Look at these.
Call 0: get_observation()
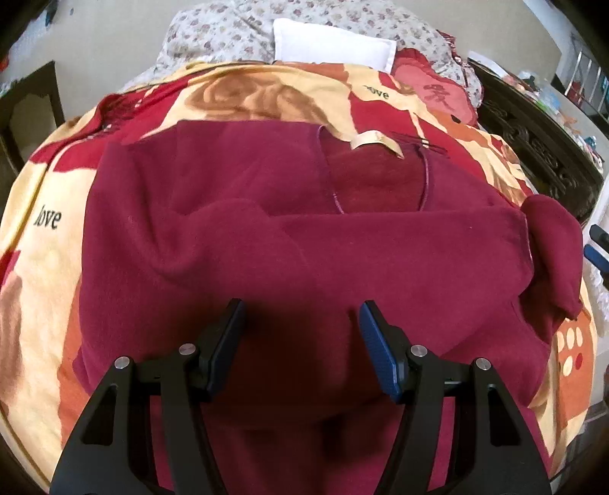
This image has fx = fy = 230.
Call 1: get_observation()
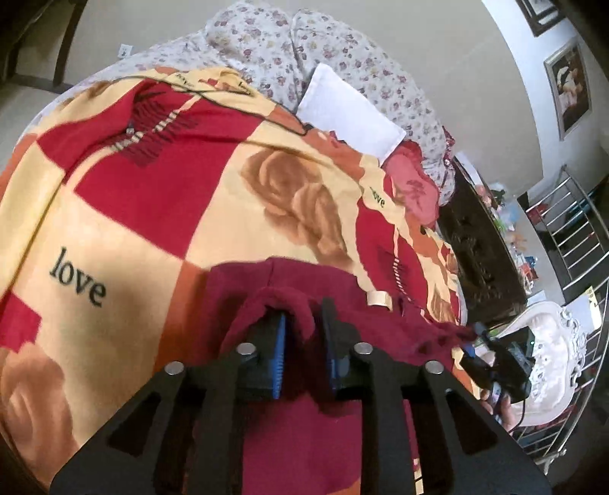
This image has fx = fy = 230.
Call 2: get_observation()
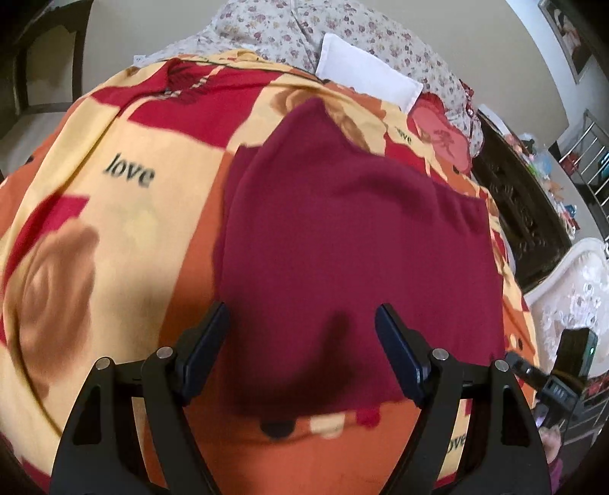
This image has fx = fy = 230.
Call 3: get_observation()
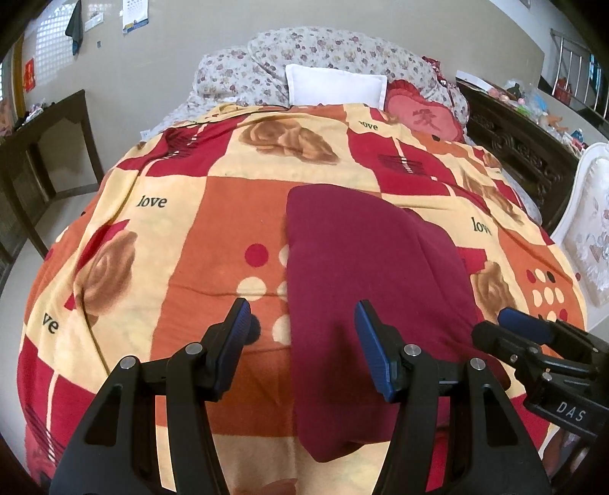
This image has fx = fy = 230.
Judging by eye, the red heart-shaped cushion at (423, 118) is 77.4 centimetres from the camera.
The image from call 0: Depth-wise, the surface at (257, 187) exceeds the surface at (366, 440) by 5.0 centimetres.
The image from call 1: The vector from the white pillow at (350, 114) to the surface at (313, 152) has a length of 45.1 centimetres.
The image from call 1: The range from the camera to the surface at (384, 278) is 42.2 centimetres.
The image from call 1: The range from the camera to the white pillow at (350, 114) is 66.3 centimetres.
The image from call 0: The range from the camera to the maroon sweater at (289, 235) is 14.3 centimetres.
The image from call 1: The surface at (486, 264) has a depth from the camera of 97.0 centimetres.
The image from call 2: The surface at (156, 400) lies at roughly 4.7 centimetres from the camera.
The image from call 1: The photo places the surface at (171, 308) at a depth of 15.7 centimetres.
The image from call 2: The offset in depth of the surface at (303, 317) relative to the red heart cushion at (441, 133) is -60.5 centimetres.
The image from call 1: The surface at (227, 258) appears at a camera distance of 19.6 centimetres.
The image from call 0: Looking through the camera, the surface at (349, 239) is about 15.0 centimetres away.
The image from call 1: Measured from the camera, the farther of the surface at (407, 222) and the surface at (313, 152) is the surface at (407, 222).
